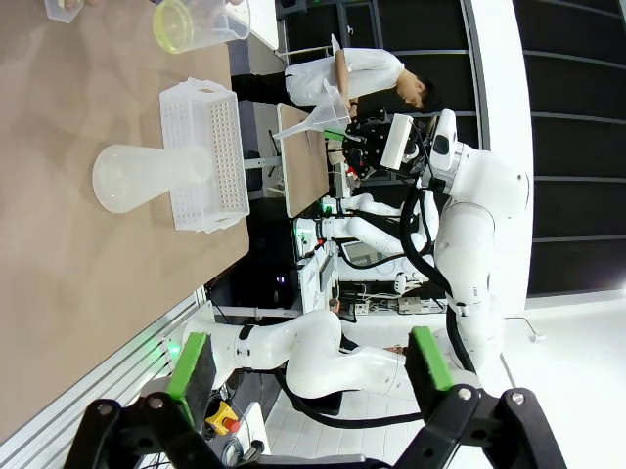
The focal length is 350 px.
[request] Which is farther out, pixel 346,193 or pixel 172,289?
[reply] pixel 346,193
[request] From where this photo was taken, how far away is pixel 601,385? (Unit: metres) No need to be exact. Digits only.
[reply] 2.6
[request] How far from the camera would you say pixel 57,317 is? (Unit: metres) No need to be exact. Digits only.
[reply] 0.4
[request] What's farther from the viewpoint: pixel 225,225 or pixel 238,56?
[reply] pixel 238,56
